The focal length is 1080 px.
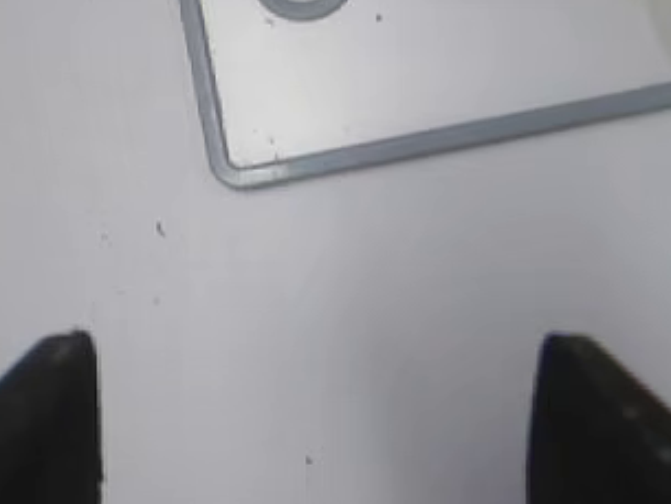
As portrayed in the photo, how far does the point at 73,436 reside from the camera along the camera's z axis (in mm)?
108

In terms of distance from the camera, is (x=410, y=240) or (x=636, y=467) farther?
(x=410, y=240)

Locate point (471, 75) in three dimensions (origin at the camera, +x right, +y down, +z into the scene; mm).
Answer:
(49, -63, 385)

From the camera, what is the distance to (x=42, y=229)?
15.44 inches

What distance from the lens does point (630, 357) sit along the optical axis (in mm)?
388

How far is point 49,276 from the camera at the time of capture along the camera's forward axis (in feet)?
1.29

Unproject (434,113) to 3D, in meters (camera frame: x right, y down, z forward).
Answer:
(0.035, -0.049, 0.385)

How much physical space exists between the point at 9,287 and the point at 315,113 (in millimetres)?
127

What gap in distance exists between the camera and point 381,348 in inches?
15.34

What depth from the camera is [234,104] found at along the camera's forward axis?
38.7 centimetres

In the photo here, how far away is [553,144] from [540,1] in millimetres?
52

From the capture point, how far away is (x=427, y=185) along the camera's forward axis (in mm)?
391

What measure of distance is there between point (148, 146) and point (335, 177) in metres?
0.07

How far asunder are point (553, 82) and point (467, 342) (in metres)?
0.10

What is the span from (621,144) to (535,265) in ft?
0.17

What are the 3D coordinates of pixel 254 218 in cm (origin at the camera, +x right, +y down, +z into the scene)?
(-2.9, -1.2, 39.1)

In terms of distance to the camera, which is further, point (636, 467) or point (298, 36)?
point (298, 36)

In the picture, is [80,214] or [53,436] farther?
[80,214]

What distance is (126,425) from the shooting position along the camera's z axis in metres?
0.39

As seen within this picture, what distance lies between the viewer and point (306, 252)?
0.39 metres

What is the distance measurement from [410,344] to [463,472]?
0.05m
